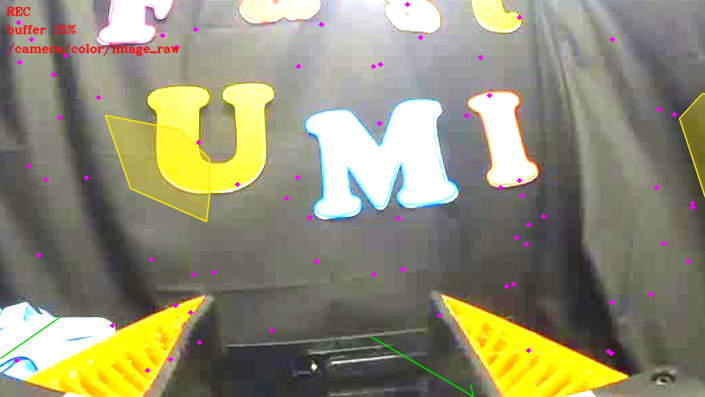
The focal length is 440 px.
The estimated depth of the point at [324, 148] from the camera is 105.9 cm.
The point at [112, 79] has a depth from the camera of 98.8 cm.
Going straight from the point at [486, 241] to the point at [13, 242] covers 118.1 cm.
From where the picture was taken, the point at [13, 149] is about 85.4 cm away.
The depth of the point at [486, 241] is 110.7 cm.
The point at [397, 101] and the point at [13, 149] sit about 100.1 cm from each other.
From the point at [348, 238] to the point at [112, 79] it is 75.9 cm.
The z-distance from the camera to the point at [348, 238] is 104.5 cm.
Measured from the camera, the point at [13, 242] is 83.9 cm away.
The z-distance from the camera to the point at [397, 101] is 111.1 cm.
